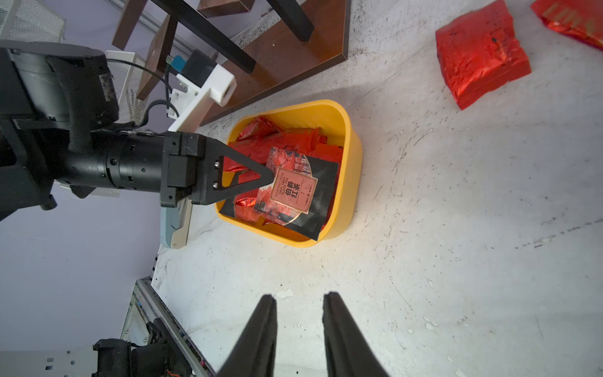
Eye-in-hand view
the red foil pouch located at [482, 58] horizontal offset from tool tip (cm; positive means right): 16.6
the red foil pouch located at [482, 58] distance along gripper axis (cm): 15.8
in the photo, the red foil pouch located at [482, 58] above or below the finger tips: above
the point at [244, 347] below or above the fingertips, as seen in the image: below
